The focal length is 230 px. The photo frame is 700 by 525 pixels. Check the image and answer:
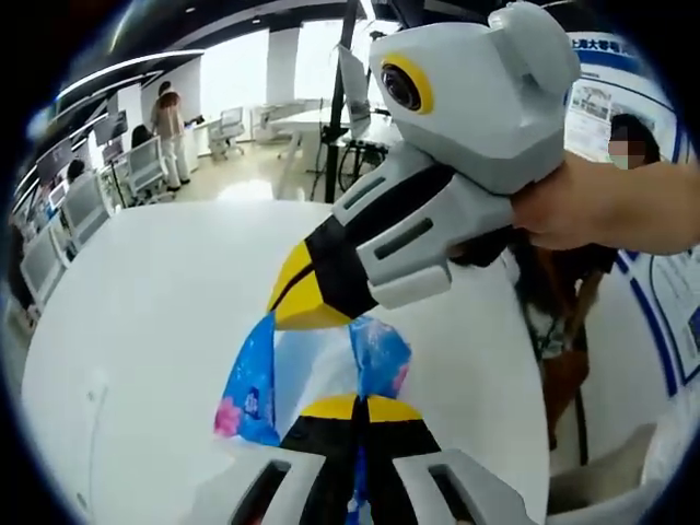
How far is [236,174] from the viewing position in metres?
2.40

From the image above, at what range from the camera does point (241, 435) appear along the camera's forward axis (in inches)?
3.61

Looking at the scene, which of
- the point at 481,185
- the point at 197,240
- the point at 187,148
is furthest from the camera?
the point at 187,148

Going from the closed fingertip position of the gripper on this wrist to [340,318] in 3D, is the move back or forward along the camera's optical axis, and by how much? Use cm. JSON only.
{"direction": "back", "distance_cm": 2.2}

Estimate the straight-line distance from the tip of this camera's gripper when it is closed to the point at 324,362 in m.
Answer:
0.11

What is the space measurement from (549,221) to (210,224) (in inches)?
19.41

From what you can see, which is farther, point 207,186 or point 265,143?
point 265,143

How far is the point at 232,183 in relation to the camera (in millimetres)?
2214

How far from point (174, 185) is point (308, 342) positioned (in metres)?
3.22

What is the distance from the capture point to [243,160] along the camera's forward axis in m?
2.79

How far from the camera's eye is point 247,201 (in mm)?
435

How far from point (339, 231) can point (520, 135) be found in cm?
9.1

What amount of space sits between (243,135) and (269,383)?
15.343 feet

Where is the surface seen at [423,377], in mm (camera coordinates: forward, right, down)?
(223, 65, 97)

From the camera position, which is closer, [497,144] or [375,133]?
[497,144]

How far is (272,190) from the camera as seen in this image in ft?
6.83

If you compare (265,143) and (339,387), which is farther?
(265,143)

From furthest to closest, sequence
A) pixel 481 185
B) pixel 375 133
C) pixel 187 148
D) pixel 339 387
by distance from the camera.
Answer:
pixel 187 148
pixel 375 133
pixel 339 387
pixel 481 185

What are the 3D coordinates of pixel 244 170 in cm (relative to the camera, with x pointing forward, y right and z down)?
(249.4, -155.3, -151.8)

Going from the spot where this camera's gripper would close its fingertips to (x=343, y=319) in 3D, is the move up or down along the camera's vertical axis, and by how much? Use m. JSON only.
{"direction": "up", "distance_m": 0.035}

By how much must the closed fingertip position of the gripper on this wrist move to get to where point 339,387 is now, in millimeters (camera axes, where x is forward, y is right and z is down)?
(83, -19, 49)

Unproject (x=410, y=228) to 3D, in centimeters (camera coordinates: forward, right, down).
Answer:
(8.7, 1.9, -2.2)

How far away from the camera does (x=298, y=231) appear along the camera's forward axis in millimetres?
372

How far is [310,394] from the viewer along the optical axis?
0.20 metres

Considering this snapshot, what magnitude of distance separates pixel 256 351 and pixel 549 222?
0.15 metres

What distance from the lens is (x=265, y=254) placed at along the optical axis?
32.7 cm

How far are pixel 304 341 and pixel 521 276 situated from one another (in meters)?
0.72
